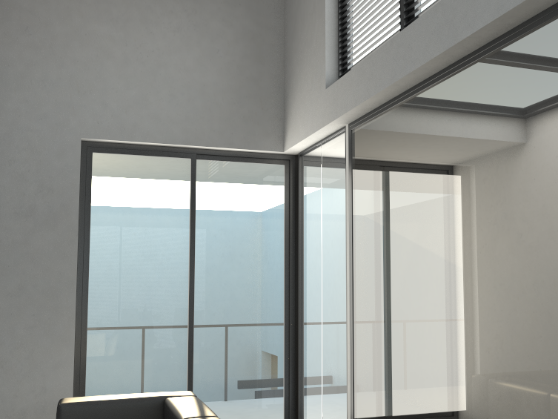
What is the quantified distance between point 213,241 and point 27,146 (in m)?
1.81

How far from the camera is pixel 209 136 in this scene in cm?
618

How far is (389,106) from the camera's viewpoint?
4537 mm

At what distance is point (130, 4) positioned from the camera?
20.0 ft

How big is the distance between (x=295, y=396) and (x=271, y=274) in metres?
1.19

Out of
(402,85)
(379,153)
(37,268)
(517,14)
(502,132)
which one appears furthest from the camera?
(37,268)

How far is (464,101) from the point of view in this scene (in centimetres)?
364

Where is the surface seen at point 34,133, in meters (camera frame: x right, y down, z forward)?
(-2.08, -0.64, 5.75)

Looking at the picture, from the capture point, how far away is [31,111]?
576 centimetres

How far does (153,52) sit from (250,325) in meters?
2.68

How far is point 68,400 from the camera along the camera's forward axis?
4424 millimetres

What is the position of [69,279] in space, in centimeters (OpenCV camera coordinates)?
(-178, 60, 570)

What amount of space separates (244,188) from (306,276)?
1.04 meters

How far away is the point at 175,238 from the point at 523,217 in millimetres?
3680

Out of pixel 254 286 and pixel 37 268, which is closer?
pixel 37 268

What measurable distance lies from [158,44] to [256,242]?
2046 mm

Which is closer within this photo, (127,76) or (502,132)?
(502,132)

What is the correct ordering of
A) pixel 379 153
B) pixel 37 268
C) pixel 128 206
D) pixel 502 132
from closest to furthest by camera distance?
1. pixel 502 132
2. pixel 379 153
3. pixel 37 268
4. pixel 128 206

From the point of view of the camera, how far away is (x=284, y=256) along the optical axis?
21.0 ft

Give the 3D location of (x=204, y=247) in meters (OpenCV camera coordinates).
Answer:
(-0.70, 0.35, 6.19)

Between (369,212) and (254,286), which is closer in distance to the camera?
(369,212)

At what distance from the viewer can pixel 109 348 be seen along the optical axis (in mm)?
5829

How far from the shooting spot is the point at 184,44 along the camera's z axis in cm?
621
